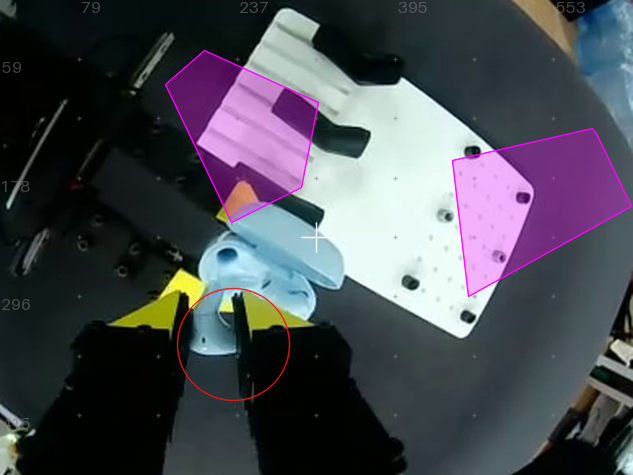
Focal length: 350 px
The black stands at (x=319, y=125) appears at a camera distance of 22.5 cm.
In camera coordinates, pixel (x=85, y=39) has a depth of 19.8 cm.
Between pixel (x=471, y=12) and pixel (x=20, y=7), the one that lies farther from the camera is pixel (x=471, y=12).
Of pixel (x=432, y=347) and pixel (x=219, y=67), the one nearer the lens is pixel (x=219, y=67).
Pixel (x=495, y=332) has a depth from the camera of 32.0 cm.
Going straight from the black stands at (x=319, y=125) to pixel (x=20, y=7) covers 30.2 cm.
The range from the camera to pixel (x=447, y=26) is 26.6 cm.
